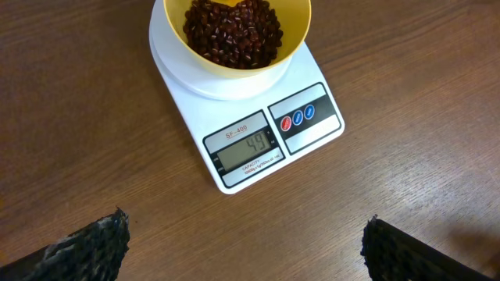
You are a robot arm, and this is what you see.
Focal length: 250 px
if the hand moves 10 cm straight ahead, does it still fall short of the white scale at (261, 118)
Yes

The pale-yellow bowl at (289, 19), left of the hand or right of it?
Right

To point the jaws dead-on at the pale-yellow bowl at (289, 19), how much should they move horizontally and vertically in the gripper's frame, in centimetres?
3.7 cm right; 7.0 cm up

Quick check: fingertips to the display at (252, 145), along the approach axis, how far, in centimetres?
15.5 cm

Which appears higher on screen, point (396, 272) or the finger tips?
The finger tips

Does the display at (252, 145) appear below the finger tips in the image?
No

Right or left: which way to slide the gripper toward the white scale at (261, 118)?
Right

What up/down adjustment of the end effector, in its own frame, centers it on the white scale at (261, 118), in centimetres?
2.0 cm down

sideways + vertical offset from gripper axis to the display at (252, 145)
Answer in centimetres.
0.3 cm right; 4.4 cm down

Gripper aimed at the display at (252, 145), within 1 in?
No

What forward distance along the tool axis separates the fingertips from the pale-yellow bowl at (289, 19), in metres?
0.192 m

